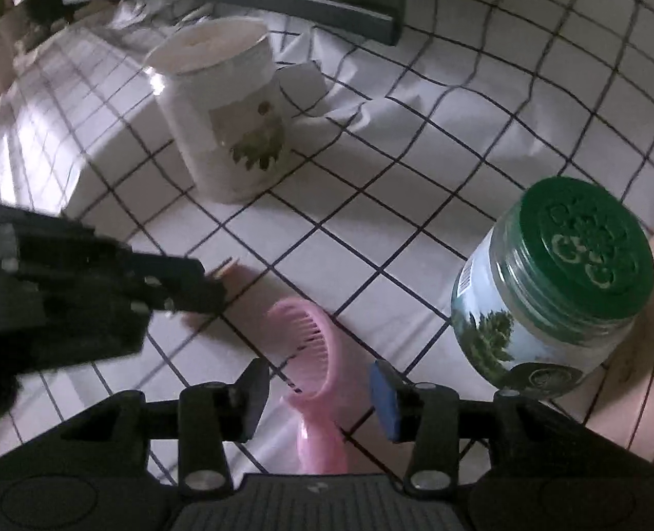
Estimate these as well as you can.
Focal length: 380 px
1. What depth would a depth sensor at the camera report for the point at (329, 160)?
~0.259m
2. What depth would a depth sensor at the camera report for the point at (136, 137)?
~0.249m
3. What depth would a depth sensor at the camera report for the point at (171, 63)?
~0.171m
4. What depth would a depth sensor at the camera report for the point at (51, 25)?
~0.532m
5. What depth would a depth sensor at the camera report for the point at (44, 169)?
~0.268m
